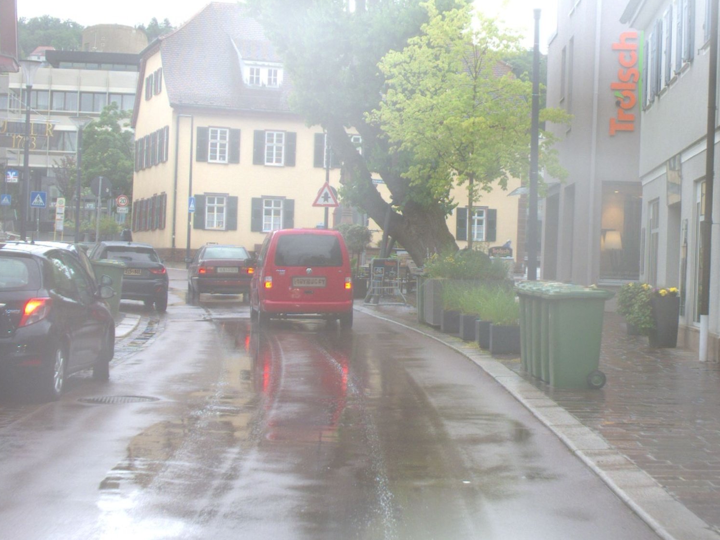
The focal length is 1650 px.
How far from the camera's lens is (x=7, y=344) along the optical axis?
15.5 meters

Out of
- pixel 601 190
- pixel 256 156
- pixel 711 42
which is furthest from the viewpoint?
pixel 256 156

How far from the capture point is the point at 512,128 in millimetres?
30765

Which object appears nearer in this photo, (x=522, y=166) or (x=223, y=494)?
(x=223, y=494)

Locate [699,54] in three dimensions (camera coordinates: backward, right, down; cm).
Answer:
(-2614, 538, -339)

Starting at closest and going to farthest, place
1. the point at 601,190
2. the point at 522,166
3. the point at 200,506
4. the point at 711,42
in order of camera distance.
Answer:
the point at 200,506 → the point at 711,42 → the point at 522,166 → the point at 601,190

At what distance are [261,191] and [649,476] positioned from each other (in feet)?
216

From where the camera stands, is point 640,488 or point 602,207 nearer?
point 640,488

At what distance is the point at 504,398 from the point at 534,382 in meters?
1.51

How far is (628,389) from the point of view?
17.6 m

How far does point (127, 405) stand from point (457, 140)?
53.5 ft

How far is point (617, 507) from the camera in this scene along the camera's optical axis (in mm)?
9852

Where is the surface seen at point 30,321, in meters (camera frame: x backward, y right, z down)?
(-15.27, -3.03, 0.47)

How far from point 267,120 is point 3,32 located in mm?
37607

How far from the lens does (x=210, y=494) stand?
1031cm

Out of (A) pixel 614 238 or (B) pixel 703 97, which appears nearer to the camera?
(B) pixel 703 97

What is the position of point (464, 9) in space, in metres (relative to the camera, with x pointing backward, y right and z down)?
(-36.65, 2.32, -5.73)

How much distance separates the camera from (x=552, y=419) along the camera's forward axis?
14.5 meters

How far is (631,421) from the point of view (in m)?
14.3

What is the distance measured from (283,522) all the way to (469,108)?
2143 centimetres

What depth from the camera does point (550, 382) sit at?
1849 centimetres

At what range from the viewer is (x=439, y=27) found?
3090 cm

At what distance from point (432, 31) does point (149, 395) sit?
2202 centimetres
